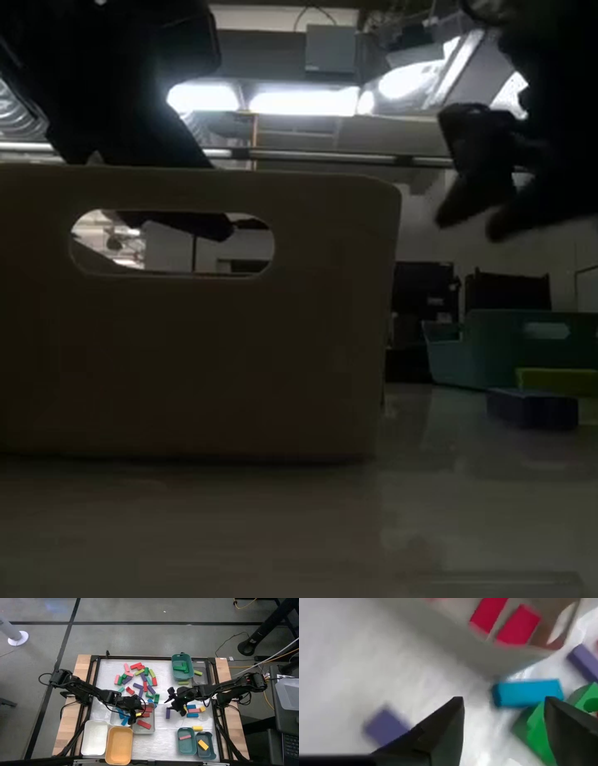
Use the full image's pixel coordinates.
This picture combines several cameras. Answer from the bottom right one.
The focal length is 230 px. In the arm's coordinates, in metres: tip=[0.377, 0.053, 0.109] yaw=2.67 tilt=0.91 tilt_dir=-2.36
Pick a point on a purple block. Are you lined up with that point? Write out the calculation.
Purple block: pixel (385, 725)
Spot straight below the gripper: (442, 746)
Offset right in the picture ≈ -0.051 m
Offset up in the picture ≈ 0.012 m
Picture right, in the arm's axes = (cos(yaw), sin(yaw)) = (cos(2.67), sin(2.67)) = (-0.891, 0.454)
Picture up, in the arm's axes = (-sin(yaw), cos(yaw)) = (-0.454, -0.891)
Move = offset right × picture right + offset up × picture up = -0.051 × (-0.891, 0.454) + 0.012 × (-0.454, -0.891) = (0.040, -0.034) m
Goal = tip + move = (0.377, 0.053) + (0.040, -0.034) = (0.417, 0.019) m
Distance to move = √(0.040² + (-0.034)²) = 0.052 m
Lined up (within 0.02 m)? 0.052 ≥ 0.02, so no
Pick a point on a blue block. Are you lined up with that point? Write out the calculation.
Blue block: pixel (527, 692)
Spot straight below the gripper: (442, 746)
Offset right in the picture ≈ 0.076 m
Offset up in the picture ≈ 0.055 m
Picture right, in the arm's axes = (cos(yaw), sin(yaw)) = (cos(2.67), sin(2.67)) = (-0.891, 0.454)
Picture up, in the arm's axes = (-sin(yaw), cos(yaw)) = (-0.454, -0.891)
Move = offset right × picture right + offset up × picture up = 0.076 × (-0.891, 0.454) + 0.055 × (-0.454, -0.891) = (-0.093, -0.015) m
Goal = tip + move = (0.377, 0.053) + (-0.093, -0.015) = (0.284, 0.038) m
Distance to move = √((-0.093)² + (-0.015)²) = 0.094 m
Lined up (within 0.02 m)? 0.094 ≥ 0.02, so no
